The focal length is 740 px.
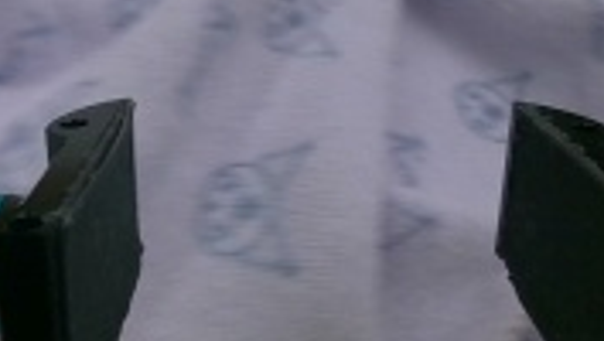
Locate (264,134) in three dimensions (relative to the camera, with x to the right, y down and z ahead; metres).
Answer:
(-0.008, -0.008, 0.161)

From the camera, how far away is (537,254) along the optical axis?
97mm

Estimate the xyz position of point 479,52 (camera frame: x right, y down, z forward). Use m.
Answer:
(0.049, -0.033, 0.207)

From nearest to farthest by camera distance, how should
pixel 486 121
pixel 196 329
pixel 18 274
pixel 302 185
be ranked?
pixel 18 274, pixel 196 329, pixel 302 185, pixel 486 121

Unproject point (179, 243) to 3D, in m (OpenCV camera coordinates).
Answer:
(-0.023, 0.014, 0.139)

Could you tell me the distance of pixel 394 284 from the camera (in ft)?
0.516

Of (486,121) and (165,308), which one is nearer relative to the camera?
(165,308)

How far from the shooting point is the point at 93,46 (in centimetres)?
17.3

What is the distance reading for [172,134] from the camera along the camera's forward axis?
15.9cm

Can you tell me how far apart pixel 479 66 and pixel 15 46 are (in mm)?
122

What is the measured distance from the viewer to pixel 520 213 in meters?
0.101

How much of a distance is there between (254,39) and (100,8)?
39 mm

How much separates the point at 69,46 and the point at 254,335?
0.088 metres

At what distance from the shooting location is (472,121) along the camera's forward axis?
0.635 feet

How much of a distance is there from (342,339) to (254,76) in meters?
0.070

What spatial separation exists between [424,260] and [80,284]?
0.097 metres

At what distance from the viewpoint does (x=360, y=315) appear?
0.124 m

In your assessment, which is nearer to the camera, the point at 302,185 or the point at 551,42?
the point at 302,185

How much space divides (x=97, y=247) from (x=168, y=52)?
0.297 feet

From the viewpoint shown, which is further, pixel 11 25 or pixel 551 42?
pixel 551 42

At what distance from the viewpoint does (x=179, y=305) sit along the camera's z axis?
12.8cm

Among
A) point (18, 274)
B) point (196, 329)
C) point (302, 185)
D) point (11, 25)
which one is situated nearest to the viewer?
point (18, 274)

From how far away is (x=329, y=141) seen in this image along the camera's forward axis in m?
0.157
